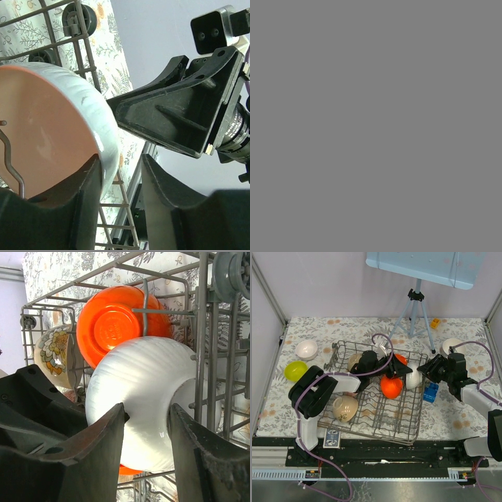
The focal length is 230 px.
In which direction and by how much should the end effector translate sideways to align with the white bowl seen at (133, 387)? In the left-right direction, the white bowl seen at (133, 387) is displaced from the claw by 0.9 centimeters to the left.
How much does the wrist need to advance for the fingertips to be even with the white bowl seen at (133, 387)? To be level with the white bowl seen at (133, 387), the gripper must still advance 1.5 centimeters.
